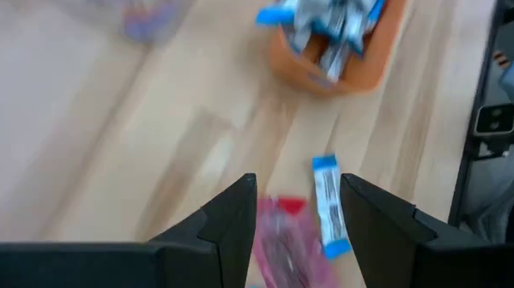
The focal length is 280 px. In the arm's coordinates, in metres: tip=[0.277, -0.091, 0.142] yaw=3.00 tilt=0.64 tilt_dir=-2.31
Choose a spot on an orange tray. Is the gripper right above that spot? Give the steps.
Orange tray: pixel (295, 66)
Going straight down, the gripper lands at: (222, 183)
Offset right in the image ≈ 0.045 m
Offset up in the image ≈ 0.093 m
Image right, in the arm's axes = (cos(yaw), sin(yaw)) = (cos(3.00), sin(3.00)) = (-0.990, 0.141)
Image up, in the arm's axes = (-sin(yaw), cos(yaw)) = (-0.141, -0.990)
Move = offset right × image right + offset up × image up = 0.045 × (-0.990, 0.141) + 0.093 × (-0.141, -0.990) = (-0.058, -0.086) m
Target = tip + move = (0.277, -0.091) + (-0.058, -0.086) = (0.219, -0.177) m
Distance to move = √((-0.058)² + (-0.086)²) = 0.104 m
Lined up (within 0.02 m)? 0.104 ≥ 0.02, so no
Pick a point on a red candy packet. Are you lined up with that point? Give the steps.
Red candy packet: pixel (293, 263)
Going straight down, the gripper lands at: (222, 183)
Offset right in the image ≈ 0.067 m
Offset up in the image ≈ -0.072 m
Image right, in the arm's axes = (cos(yaw), sin(yaw)) = (cos(3.00), sin(3.00)) = (-0.990, 0.141)
Image up, in the arm's axes = (-sin(yaw), cos(yaw)) = (-0.141, -0.990)
Move = offset right × image right + offset up × image up = 0.067 × (-0.990, 0.141) + (-0.072) × (-0.141, -0.990) = (-0.056, 0.081) m
Target = tip + move = (0.277, -0.091) + (-0.056, 0.081) = (0.221, -0.010) m
Distance to move = √((-0.056)² + 0.081²) = 0.098 m
Lined up (within 0.02 m)? 0.098 ≥ 0.02, so no
